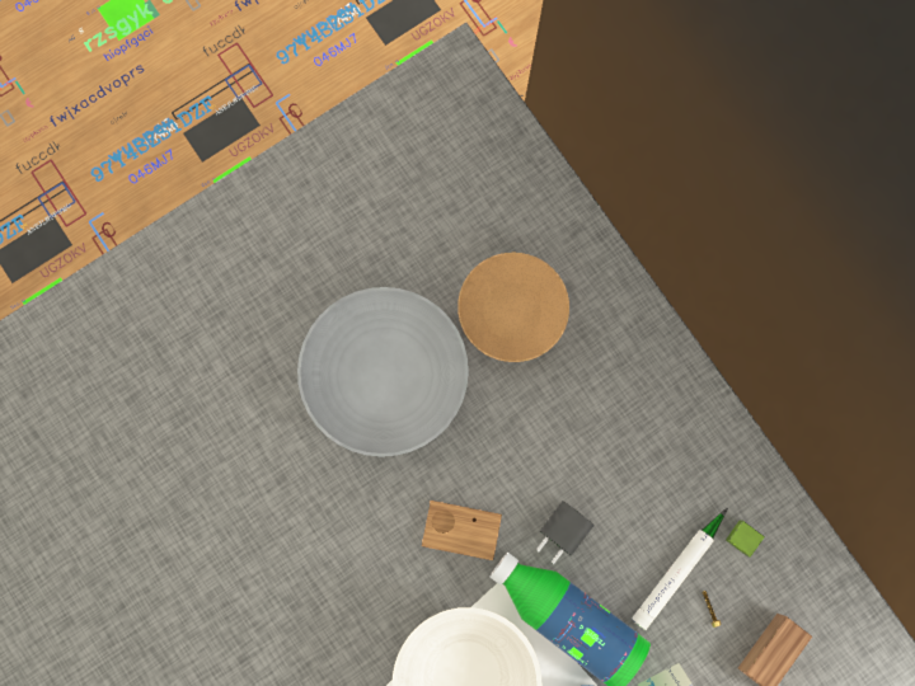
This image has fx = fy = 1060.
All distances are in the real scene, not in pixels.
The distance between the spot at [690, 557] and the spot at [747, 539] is 2.4 in.
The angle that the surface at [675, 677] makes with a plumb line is 43 deg.
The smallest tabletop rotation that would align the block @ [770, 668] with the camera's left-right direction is 52 deg.
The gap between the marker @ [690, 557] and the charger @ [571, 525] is 3.3 in.
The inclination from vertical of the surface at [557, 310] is 48 deg.
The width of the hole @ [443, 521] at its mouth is 0.9 in.
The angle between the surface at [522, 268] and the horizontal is 40 deg.
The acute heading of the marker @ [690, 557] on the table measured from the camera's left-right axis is 51 deg.
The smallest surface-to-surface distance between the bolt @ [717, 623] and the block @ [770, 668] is 1.5 in.
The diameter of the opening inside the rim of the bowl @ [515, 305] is 4.4 in.
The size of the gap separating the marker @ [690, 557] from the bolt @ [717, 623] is 0.9 in.
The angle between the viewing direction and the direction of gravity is 9 deg.
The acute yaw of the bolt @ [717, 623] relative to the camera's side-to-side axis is 71 deg.
